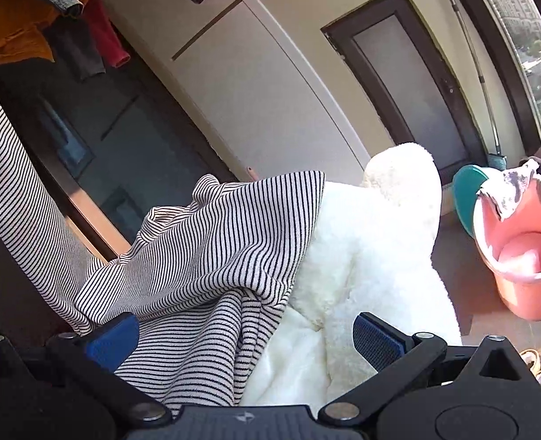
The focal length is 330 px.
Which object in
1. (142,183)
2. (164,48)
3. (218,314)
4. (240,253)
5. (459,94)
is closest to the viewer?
(218,314)

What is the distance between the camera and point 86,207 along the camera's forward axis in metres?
1.058

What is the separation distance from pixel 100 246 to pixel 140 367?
101.7 cm

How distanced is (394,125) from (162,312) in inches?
59.26

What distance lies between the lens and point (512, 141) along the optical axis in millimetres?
1256

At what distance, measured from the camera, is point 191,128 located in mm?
1737

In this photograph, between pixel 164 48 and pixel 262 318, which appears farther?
pixel 164 48

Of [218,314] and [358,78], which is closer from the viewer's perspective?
[218,314]

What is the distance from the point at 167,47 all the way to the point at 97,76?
0.730m

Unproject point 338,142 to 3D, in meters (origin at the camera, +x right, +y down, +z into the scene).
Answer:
(0.341, -0.386, 1.581)

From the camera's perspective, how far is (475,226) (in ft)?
3.506

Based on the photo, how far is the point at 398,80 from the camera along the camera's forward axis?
1368 mm

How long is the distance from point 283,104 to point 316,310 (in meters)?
1.458

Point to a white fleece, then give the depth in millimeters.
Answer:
(365, 255), 232 millimeters

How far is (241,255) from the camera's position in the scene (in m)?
0.245

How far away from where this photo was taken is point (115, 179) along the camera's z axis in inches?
79.51

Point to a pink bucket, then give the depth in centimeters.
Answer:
[524,264], 97.5 centimeters

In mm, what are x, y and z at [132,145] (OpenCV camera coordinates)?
(-834, -466, 1854)

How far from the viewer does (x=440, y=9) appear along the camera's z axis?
107.4 centimetres
